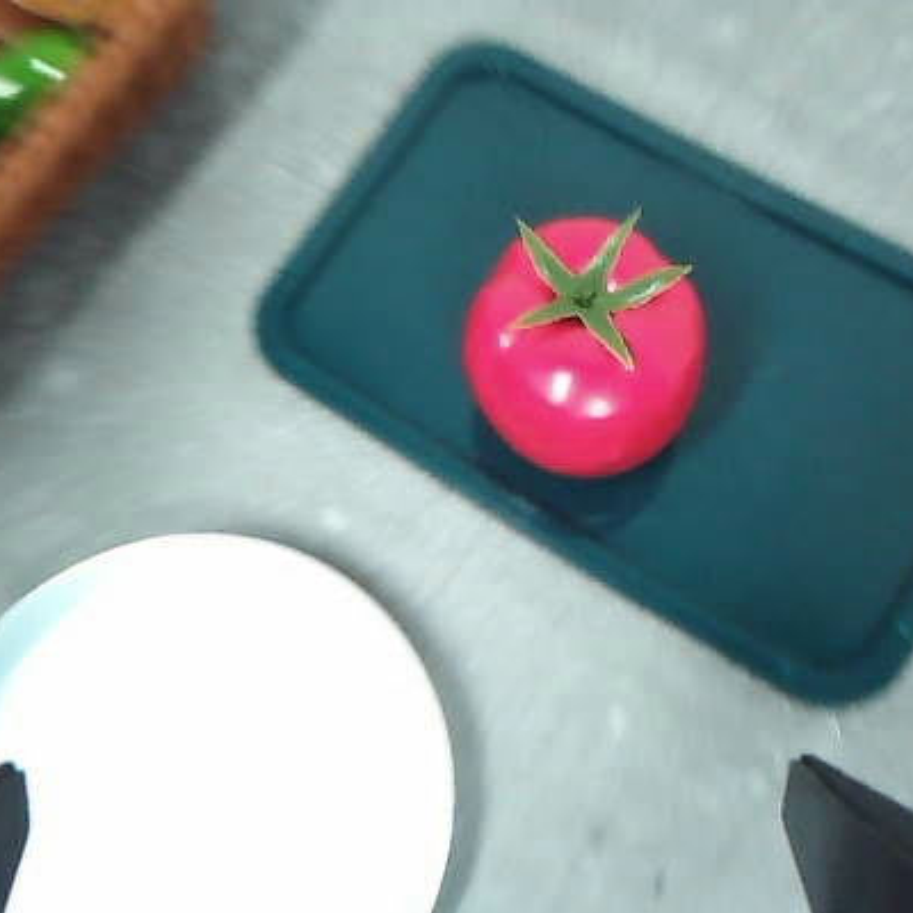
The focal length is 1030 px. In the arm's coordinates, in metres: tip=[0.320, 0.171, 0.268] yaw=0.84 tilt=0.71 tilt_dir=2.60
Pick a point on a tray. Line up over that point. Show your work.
Tray: pixel (891, 478)
Going straight down, the gripper lands at: (514, 857)
Offset right in the image ≈ 0.134 m
Offset up in the image ≈ 0.129 m
Image right, in the arm's axes = (cos(yaw), sin(yaw)) = (cos(0.84), sin(0.84)) = (0.667, 0.745)
Image up, in the arm's axes = (-sin(yaw), cos(yaw)) = (-0.745, 0.667)
Move = offset right × image right + offset up × image up = 0.134 × (0.667, 0.745) + 0.129 × (-0.745, 0.667) = (-0.007, 0.186) m
New position = tip + move = (0.320, 0.171) + (-0.007, 0.186) = (0.313, 0.357) m
Length of the move = √((-0.007)² + 0.186²) = 0.186 m
Lined up before moving (within 0.02 m)? 0.186 ≥ 0.02, so no
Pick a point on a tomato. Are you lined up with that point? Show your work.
Tomato: pixel (587, 348)
Going straight down, the gripper lands at: (514, 857)
Offset right in the image ≈ 0.029 m
Offset up in the image ≈ 0.147 m
Image right, in the arm's axes = (cos(yaw), sin(yaw)) = (cos(0.84), sin(0.84)) = (0.667, 0.745)
Image up, in the arm's axes = (-sin(yaw), cos(yaw)) = (-0.745, 0.667)
Move = offset right × image right + offset up × image up = 0.029 × (0.667, 0.745) + 0.147 × (-0.745, 0.667) = (-0.090, 0.120) m
New position = tip + move = (0.320, 0.171) + (-0.090, 0.120) = (0.230, 0.291) m
Length of the move = √((-0.090)² + 0.120²) = 0.150 m
Lined up (within 0.02 m)? 0.150 ≥ 0.02, so no
